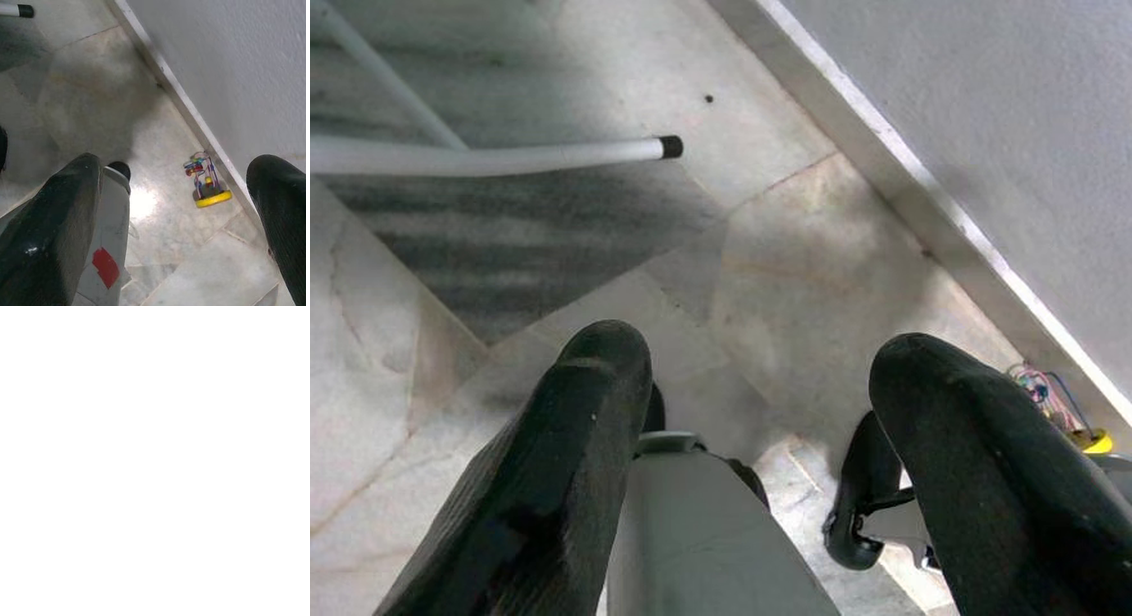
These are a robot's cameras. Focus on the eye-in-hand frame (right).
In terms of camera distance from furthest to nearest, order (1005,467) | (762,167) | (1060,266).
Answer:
(762,167) > (1060,266) > (1005,467)

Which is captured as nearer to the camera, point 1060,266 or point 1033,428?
point 1033,428

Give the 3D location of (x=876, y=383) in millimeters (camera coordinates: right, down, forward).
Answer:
(29, 16, 103)

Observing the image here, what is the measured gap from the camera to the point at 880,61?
52.2cm

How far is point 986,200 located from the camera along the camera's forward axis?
0.551m

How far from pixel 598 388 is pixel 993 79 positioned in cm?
48.4

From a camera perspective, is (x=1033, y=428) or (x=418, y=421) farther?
(x=418, y=421)

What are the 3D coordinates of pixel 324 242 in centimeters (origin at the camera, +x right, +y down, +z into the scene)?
(-44.4, -6.8, 57.2)

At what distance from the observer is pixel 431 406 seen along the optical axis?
58.2 centimetres

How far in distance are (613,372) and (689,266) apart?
567 mm

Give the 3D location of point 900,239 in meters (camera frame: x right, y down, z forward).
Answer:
(0.228, -0.086, 0.685)

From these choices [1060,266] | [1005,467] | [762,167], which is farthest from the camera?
[762,167]

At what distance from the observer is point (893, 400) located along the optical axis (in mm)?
95

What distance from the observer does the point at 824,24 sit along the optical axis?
21.31 inches

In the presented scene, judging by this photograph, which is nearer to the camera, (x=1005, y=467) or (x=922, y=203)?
(x=1005, y=467)

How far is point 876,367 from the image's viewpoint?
0.104 m

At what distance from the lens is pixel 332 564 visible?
54.7 cm

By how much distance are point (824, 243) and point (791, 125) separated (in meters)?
0.160

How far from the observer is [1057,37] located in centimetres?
37.3

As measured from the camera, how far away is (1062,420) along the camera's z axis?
66.9 cm

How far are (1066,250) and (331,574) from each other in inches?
32.45

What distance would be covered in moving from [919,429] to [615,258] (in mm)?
573

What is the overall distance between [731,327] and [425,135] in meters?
0.411
